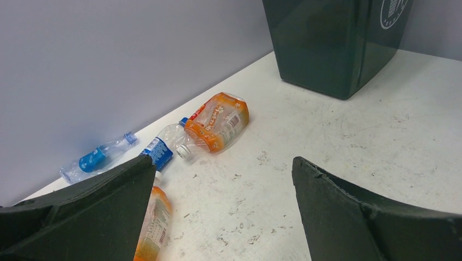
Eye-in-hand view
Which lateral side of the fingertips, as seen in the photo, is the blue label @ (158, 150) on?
left
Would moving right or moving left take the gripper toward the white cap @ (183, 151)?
left
